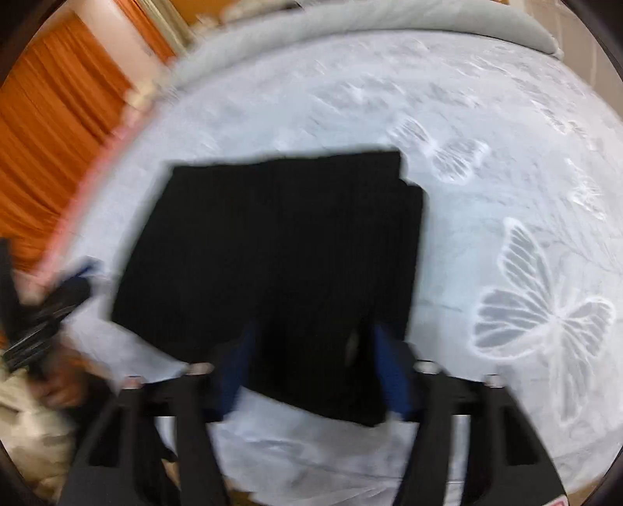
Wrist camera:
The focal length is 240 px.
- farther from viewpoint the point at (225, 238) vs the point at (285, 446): the point at (225, 238)
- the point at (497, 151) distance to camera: 177 mm
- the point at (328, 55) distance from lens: 441 mm
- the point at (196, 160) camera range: 361 mm
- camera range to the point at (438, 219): 172 mm
